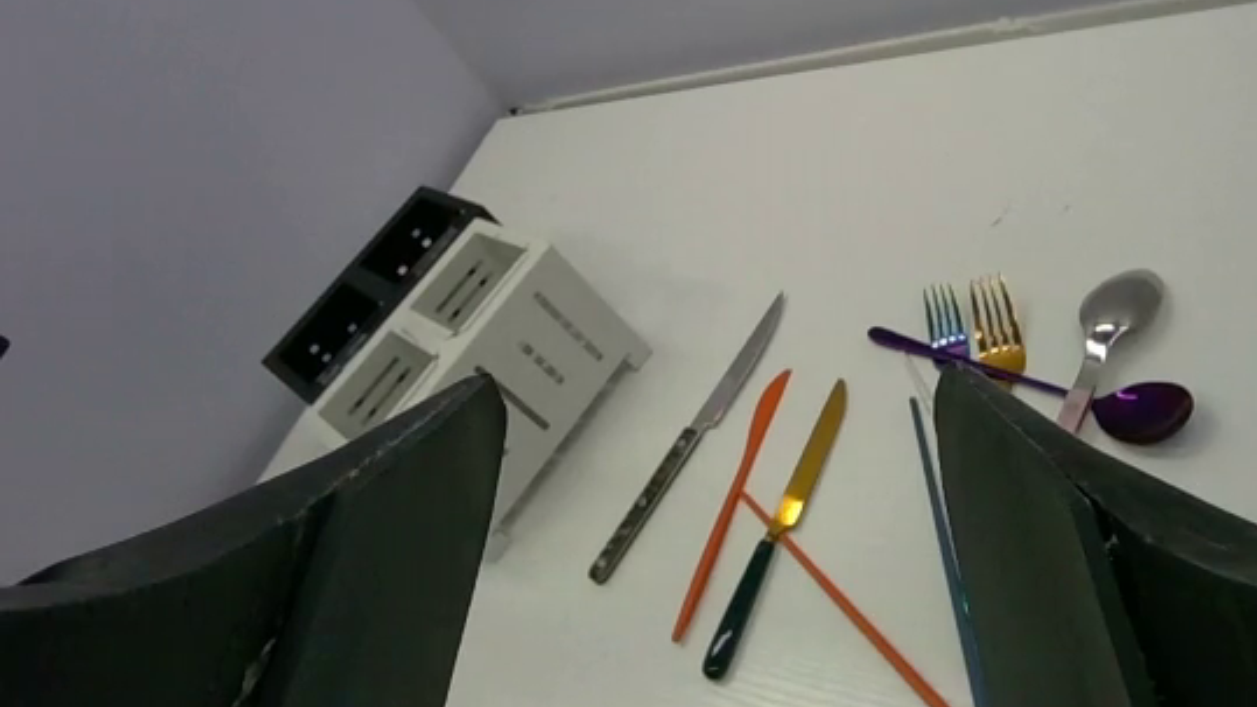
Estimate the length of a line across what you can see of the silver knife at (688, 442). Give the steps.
Physical size: about 22.0 cm
Edges: (592, 580), (783, 309)
Apparent size = sqrt((783 - 592)^2 + (580 - 309)^2) = 332 px
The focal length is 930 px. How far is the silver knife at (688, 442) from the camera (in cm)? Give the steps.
Depth = focal length * physical size / apparent size = 930 * 22.0 / 332 = 61.6 cm
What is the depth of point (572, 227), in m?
0.851
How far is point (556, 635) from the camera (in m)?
0.569
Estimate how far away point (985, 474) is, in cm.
11.8
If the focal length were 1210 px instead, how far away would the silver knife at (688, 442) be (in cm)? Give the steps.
Depth = focal length * physical size / apparent size = 1210 * 22.0 / 332 = 80.2 cm
